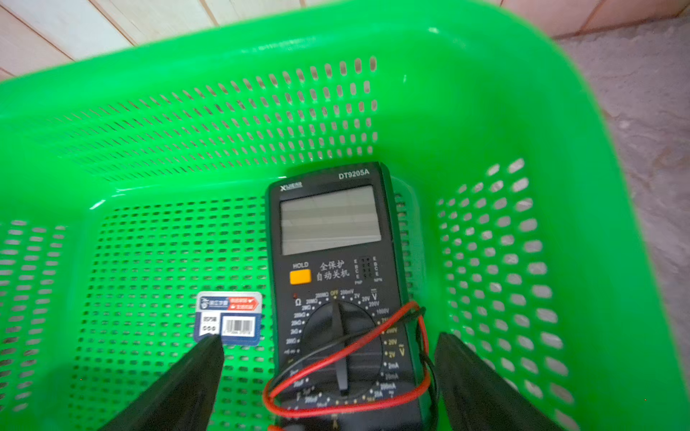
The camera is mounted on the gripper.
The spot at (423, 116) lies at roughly 13cm from the camera.
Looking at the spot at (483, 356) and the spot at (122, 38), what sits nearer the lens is the spot at (483, 356).
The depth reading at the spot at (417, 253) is 16cm.
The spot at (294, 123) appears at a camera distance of 15cm.
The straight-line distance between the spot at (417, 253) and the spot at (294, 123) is 11cm.
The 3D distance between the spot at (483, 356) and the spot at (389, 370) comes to 5cm.
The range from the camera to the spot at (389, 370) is 12cm.
